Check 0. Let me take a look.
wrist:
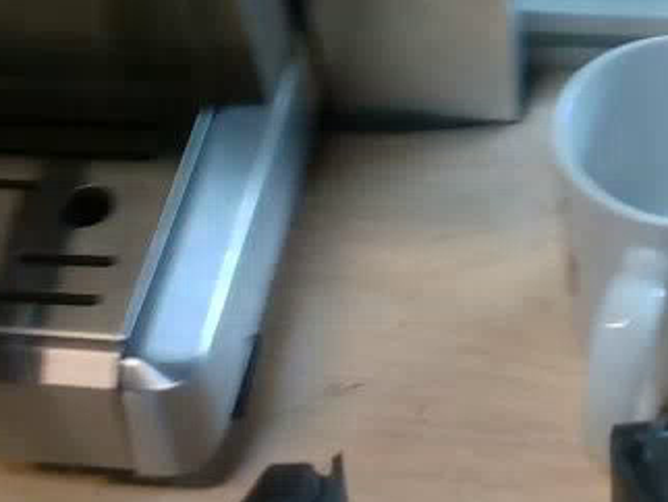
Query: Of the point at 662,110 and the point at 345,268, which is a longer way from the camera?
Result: point at 345,268
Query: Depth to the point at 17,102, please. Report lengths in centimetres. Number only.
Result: 47.6
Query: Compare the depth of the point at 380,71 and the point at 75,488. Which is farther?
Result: point at 380,71
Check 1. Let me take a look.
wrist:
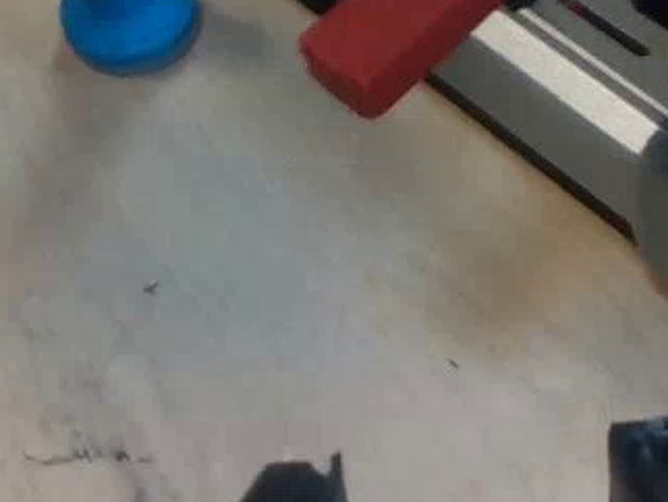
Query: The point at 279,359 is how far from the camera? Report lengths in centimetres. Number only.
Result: 40.6
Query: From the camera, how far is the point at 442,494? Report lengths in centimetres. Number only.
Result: 37.5
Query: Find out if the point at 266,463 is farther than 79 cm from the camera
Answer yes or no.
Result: no
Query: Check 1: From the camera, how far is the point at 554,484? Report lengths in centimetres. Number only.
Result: 37.2
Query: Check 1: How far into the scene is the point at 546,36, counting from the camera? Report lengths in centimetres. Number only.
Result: 39.4
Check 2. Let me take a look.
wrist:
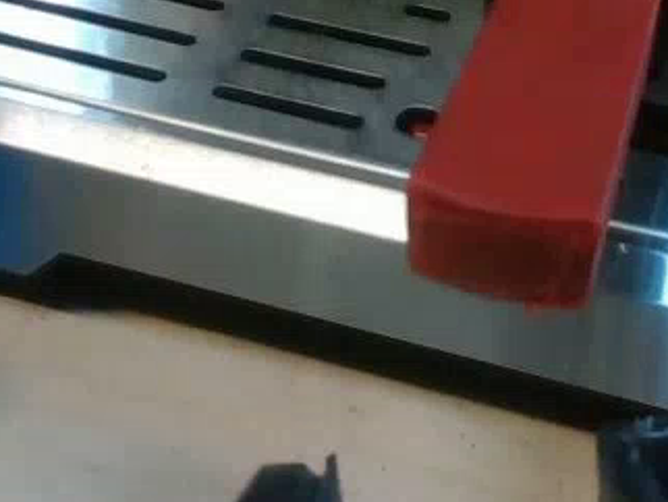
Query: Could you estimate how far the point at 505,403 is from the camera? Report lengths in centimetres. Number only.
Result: 29.9
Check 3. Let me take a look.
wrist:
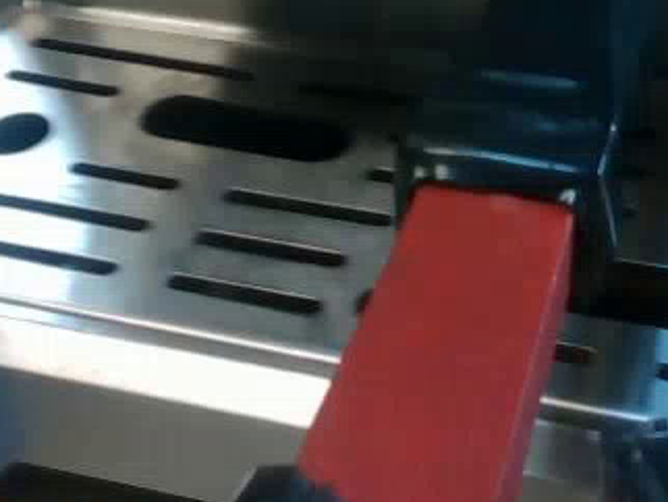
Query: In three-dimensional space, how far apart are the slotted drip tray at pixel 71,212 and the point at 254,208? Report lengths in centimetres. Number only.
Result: 4.4
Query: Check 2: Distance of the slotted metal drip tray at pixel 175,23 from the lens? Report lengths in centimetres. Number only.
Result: 31.7
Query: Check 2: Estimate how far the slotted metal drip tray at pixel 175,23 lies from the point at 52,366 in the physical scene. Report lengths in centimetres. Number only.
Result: 8.9
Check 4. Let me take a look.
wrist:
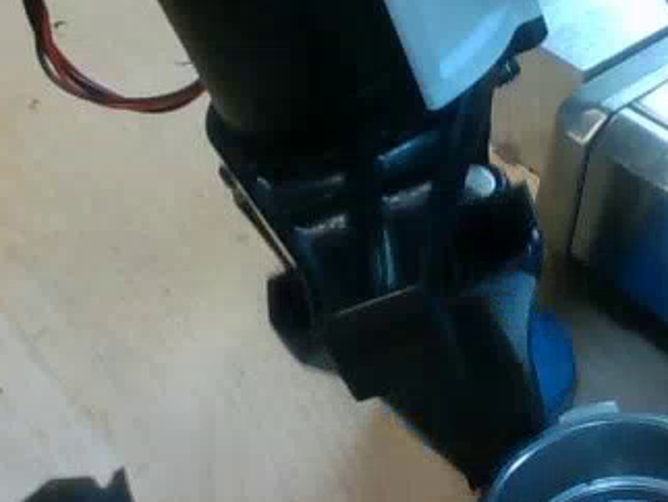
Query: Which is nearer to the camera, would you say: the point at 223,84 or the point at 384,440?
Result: point at 223,84
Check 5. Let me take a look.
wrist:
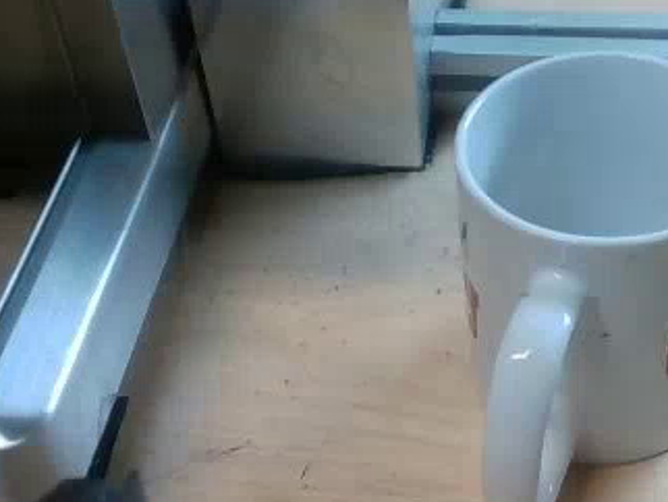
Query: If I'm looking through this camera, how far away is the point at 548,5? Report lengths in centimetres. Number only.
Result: 54.5
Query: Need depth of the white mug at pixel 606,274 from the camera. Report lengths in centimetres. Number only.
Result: 31.4
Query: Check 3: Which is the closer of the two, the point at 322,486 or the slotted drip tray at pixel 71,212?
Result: point at 322,486
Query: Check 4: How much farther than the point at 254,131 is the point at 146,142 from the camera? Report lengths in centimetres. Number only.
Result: 20.4
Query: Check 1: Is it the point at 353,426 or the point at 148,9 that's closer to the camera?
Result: point at 353,426
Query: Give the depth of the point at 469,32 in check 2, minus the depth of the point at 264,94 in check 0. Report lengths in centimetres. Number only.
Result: -14.6
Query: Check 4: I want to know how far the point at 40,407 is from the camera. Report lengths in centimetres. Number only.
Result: 36.2
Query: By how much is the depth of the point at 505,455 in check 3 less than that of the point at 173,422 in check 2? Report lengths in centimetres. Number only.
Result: 16.7
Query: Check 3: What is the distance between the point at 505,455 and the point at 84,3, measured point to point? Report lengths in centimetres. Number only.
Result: 27.2
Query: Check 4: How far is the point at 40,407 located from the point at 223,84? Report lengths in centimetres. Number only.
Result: 15.4
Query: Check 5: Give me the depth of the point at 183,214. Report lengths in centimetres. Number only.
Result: 44.5
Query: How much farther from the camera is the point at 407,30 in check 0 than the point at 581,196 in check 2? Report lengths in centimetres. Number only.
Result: 35.1
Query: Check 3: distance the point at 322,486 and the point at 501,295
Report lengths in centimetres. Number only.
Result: 3.0
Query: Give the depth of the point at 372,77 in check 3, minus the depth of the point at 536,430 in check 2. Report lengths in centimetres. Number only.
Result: 4.6
